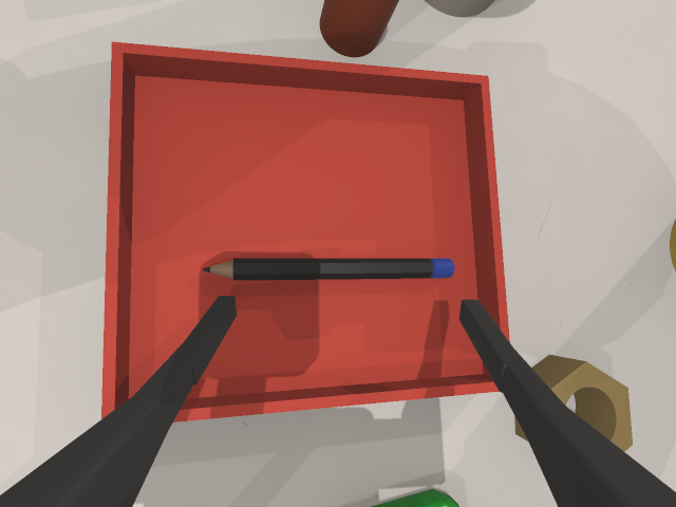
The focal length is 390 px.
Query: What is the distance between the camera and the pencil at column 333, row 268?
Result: 0.150 m
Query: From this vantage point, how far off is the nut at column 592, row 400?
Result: 0.169 m
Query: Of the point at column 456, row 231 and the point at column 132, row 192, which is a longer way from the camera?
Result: the point at column 456, row 231
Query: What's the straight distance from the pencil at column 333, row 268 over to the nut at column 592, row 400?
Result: 0.126 m
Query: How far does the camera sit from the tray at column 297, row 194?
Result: 0.158 m
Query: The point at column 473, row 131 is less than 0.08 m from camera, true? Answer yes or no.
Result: no
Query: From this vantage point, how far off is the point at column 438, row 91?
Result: 0.171 m
